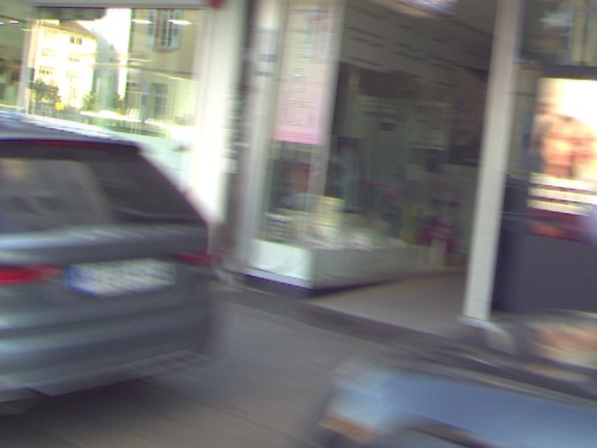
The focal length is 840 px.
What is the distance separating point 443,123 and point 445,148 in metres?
0.35

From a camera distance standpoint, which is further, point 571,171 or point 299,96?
point 299,96

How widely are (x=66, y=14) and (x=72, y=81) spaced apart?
0.87 m

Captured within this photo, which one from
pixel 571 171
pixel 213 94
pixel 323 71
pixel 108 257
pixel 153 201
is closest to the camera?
pixel 108 257

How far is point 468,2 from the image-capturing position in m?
7.98

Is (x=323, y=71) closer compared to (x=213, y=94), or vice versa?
(x=323, y=71)

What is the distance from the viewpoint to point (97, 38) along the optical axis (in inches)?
525

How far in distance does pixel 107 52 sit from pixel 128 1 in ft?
14.3

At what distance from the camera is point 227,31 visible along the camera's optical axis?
28.2 ft

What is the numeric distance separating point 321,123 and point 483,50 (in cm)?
397

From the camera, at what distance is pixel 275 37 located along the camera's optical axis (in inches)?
320

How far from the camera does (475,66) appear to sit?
10979 mm

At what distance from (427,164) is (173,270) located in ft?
27.2

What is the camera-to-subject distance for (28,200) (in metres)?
3.88

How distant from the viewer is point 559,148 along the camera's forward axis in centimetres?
638

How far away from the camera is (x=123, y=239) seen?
401cm

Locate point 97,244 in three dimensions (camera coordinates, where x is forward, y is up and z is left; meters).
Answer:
(3.91, -0.08, 0.86)

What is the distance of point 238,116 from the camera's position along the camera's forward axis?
330 inches

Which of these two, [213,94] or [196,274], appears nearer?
[196,274]

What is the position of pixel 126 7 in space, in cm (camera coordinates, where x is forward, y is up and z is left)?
(955, 230, 184)

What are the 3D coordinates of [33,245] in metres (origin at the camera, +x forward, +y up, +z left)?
(3.71, -0.08, 1.07)

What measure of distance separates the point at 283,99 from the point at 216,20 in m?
1.21

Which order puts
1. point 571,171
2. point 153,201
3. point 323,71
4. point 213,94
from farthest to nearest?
point 213,94, point 323,71, point 571,171, point 153,201
